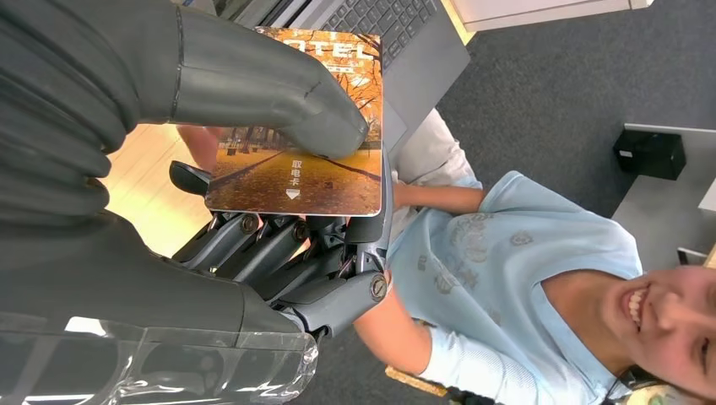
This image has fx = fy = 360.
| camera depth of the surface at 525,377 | 564 millimeters. |
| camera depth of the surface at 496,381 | 560 millimeters. |
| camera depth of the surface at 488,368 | 564 millimeters. |
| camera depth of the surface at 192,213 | 440 millimeters. |
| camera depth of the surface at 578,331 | 550 millimeters. |
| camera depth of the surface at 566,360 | 560 millimeters. |
